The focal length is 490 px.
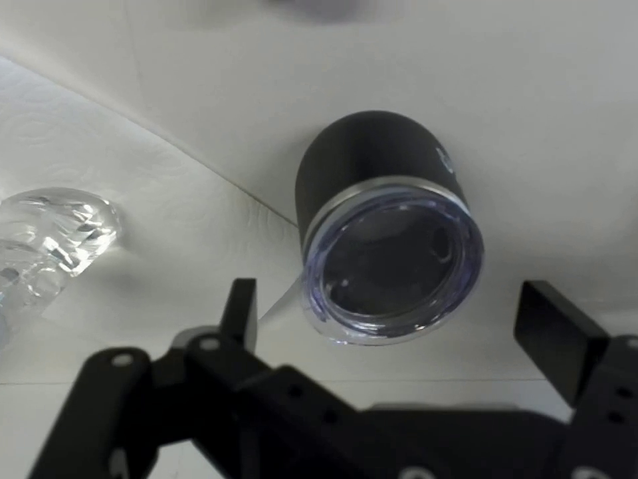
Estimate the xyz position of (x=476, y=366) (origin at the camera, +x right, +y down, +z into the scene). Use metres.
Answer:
(0.135, 0.109, 0.427)

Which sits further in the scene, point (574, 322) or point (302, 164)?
point (302, 164)

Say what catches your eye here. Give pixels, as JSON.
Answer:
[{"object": "clear lid", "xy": [393, 263]}]

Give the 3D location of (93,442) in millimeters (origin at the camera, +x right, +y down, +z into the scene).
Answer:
(-39, 35, 82)

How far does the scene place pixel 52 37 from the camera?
10.60 inches

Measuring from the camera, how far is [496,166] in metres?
0.322

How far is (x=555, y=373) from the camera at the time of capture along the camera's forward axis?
14.1 centimetres

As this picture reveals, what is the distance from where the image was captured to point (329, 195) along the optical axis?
223 millimetres

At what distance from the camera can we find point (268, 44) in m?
0.276

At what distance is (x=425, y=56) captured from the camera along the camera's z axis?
0.929ft

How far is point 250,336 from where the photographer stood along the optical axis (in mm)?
140

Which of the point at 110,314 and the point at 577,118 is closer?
the point at 577,118

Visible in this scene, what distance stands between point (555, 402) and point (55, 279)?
0.429 metres

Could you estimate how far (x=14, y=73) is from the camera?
273mm

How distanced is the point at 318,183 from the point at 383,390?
26.0 centimetres

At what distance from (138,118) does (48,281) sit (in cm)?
11.1

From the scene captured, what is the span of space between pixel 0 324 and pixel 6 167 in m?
0.120

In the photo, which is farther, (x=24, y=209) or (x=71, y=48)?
(x=24, y=209)
